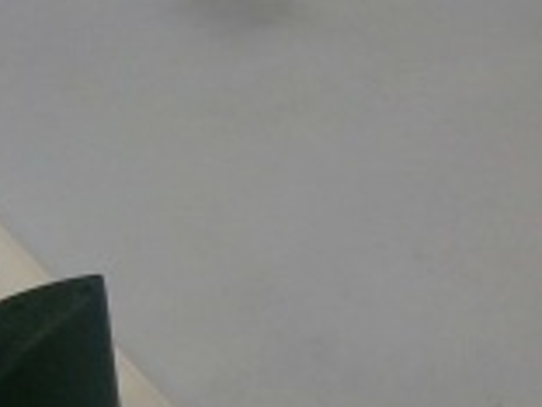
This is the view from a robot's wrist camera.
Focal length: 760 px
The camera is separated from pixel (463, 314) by 224 millimeters.
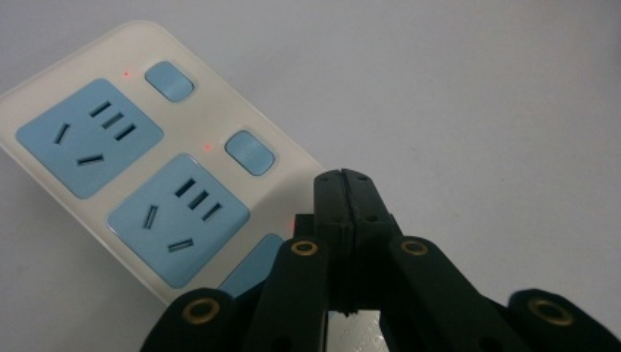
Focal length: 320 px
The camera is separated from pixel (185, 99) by 120 millimeters.
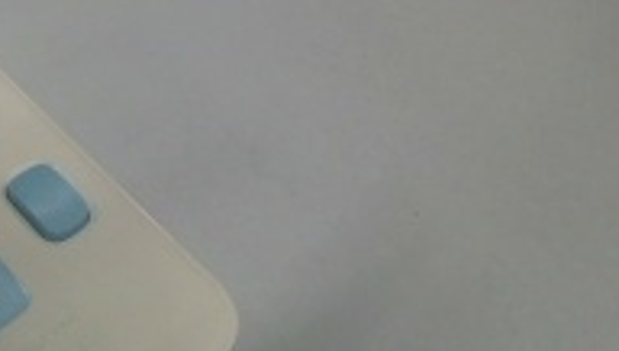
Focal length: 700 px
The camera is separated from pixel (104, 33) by 226 millimeters.
